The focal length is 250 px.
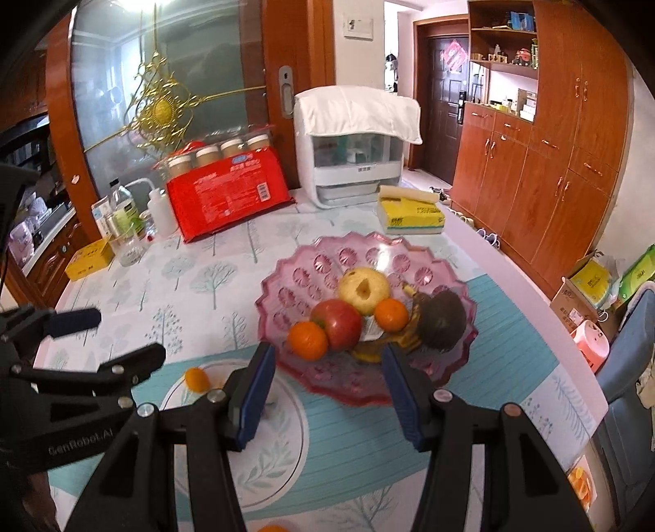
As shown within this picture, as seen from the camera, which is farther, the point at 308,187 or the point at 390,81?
the point at 390,81

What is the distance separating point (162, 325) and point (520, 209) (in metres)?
2.057

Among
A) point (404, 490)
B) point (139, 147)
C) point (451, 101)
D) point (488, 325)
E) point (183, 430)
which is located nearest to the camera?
point (183, 430)

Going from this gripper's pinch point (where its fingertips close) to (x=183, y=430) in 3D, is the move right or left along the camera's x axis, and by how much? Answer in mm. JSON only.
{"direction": "left", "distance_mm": 49}

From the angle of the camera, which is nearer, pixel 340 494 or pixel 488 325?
pixel 340 494

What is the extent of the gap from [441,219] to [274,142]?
1.592 ft

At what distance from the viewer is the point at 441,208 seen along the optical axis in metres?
0.611

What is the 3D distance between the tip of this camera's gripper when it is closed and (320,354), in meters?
0.132

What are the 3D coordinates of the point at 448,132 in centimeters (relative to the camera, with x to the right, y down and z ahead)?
(140.9, -175.3, 231.8)

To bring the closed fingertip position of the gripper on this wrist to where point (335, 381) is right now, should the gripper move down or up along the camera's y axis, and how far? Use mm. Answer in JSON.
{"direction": "down", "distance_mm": 65}

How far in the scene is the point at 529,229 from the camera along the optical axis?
4.403ft

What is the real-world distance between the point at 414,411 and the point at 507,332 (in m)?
0.358

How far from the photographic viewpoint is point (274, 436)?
24.0 centimetres

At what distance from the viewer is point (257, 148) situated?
52.9 cm

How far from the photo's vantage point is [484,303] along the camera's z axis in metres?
0.367

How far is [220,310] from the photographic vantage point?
37.7 centimetres

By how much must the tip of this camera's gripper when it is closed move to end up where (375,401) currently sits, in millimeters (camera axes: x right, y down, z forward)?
(42, 72, 76)

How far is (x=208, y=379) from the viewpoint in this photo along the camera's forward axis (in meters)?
0.275

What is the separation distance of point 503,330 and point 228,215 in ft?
1.955

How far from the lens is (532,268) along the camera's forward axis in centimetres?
139.0

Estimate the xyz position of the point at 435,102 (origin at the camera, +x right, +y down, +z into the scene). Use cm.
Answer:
(131.0, -219.9, 227.1)

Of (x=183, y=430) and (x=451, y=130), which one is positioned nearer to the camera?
(x=183, y=430)

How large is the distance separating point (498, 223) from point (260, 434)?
2102mm

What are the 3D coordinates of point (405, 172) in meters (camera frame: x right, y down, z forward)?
(1.006, -1.417, 2.920)

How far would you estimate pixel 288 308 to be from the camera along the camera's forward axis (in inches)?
12.88

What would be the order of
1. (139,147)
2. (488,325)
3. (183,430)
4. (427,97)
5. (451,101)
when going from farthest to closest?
(427,97) → (451,101) → (139,147) → (488,325) → (183,430)

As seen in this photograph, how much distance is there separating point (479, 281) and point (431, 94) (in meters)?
3.133
